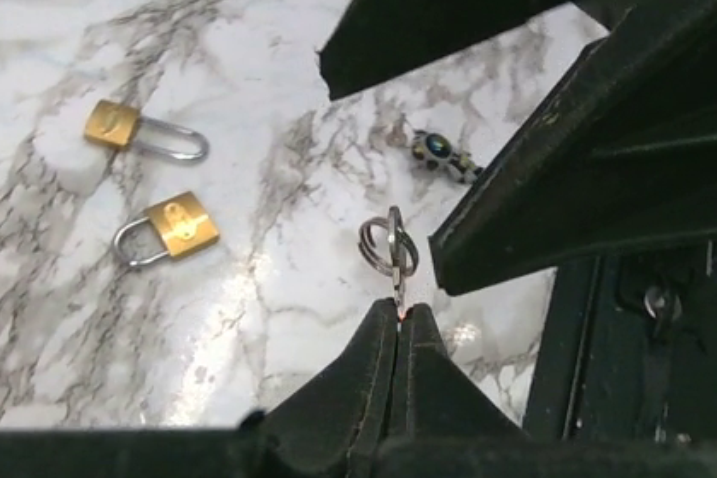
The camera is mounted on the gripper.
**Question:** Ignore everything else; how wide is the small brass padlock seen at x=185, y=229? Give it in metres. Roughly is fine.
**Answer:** 0.03 metres.

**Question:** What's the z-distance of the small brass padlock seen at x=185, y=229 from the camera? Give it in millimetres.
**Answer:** 404 millimetres.

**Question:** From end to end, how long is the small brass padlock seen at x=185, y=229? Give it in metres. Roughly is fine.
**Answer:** 0.06 metres.

